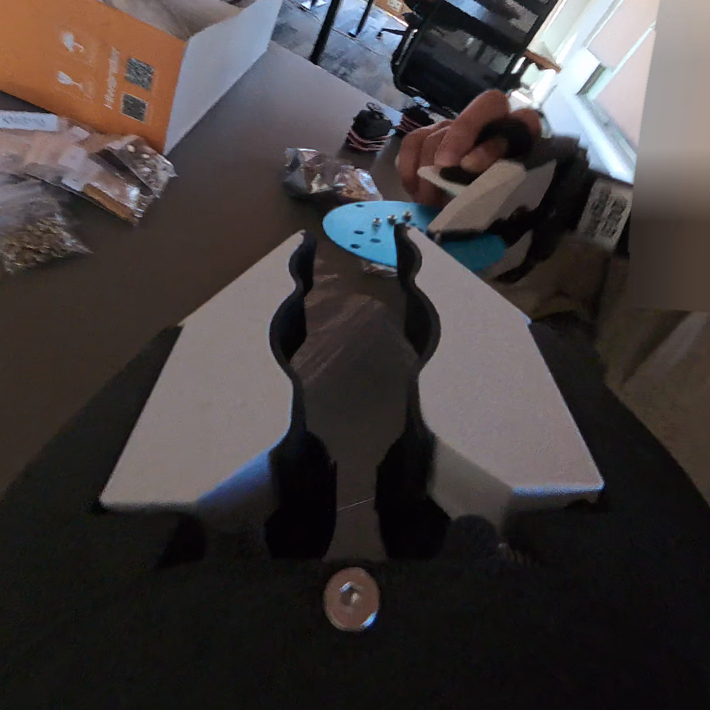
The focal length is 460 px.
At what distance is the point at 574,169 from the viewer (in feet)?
0.82

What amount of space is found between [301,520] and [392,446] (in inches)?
2.56

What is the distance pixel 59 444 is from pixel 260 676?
0.05 meters

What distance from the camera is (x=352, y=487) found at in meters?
0.24

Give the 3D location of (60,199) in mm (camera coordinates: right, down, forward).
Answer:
(-164, -89, 249)

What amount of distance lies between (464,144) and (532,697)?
241mm

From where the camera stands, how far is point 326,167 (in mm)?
346

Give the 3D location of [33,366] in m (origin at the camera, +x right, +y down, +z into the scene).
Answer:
(-0.135, 0.002, 0.202)

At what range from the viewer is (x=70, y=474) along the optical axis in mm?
71

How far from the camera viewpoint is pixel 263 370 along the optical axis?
0.09 metres

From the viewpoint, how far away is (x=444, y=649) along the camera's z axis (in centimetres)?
5.2

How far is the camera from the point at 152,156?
294mm

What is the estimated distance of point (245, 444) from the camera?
74 mm

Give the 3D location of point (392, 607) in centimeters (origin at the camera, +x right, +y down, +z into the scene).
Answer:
(0.4, 2.6, 5.5)

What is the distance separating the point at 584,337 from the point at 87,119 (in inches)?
17.13

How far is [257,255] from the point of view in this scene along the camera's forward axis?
11.91 inches

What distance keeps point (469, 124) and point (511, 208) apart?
0.06 m
